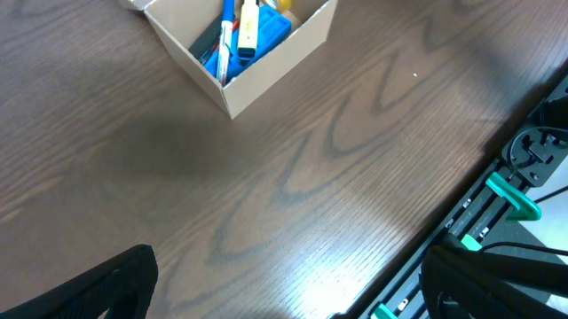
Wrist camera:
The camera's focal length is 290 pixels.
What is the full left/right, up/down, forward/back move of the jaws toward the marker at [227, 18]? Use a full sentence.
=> Expressed in the hand's own frame, the displacement to the marker at [227, 18] is 79 millimetres to the left, 74 millimetres up and 362 millimetres forward.
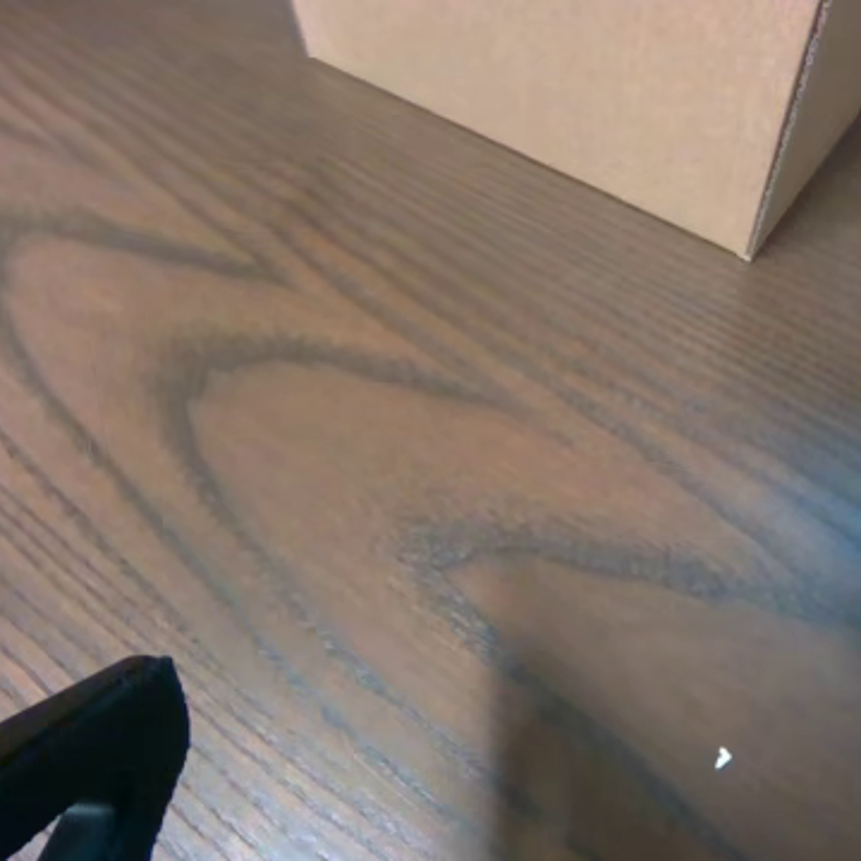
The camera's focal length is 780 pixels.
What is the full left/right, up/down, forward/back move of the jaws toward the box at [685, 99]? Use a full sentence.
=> Expressed in the hand's own frame, the displacement to the box is 39 millimetres to the right, 65 millimetres up and 155 millimetres forward.
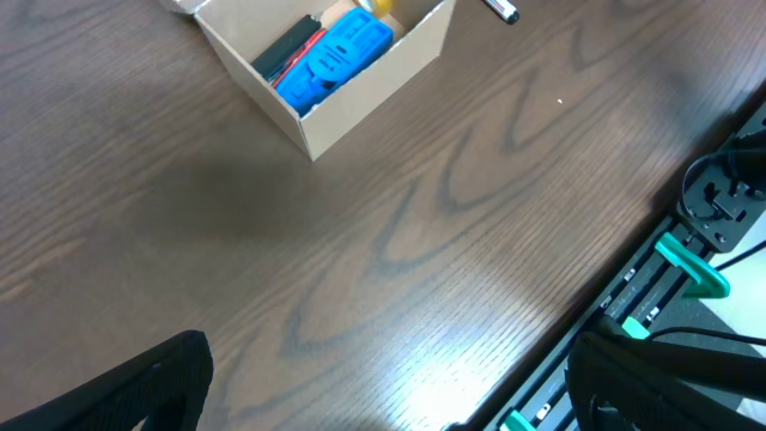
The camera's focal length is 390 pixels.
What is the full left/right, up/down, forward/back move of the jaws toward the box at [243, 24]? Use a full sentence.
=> Expressed in the hand's own frame, the displacement to the box is 139 millimetres to the left, 74 millimetres up and 349 millimetres forward.
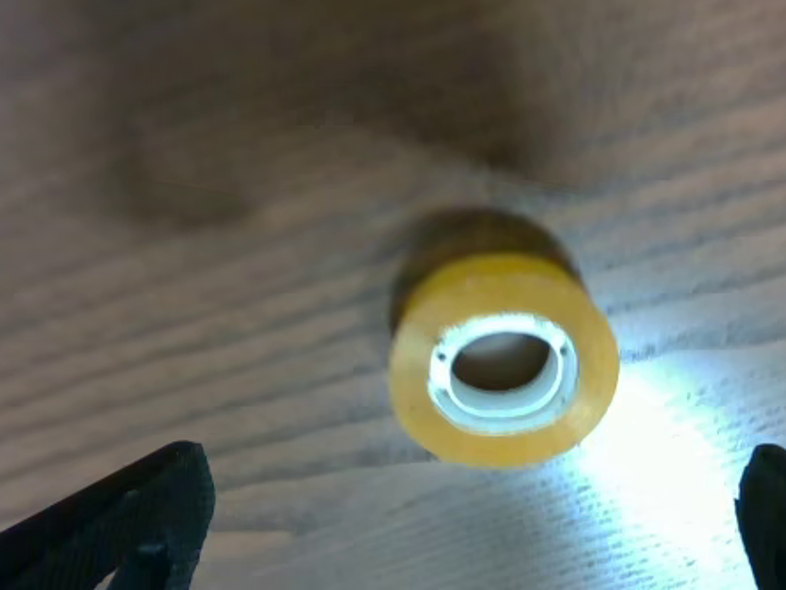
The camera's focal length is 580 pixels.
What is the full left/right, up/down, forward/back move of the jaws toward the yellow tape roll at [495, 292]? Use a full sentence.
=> Expressed in the hand's own frame, the displacement to the yellow tape roll is 6 millimetres to the right, 9 millimetres up and 49 millimetres forward.
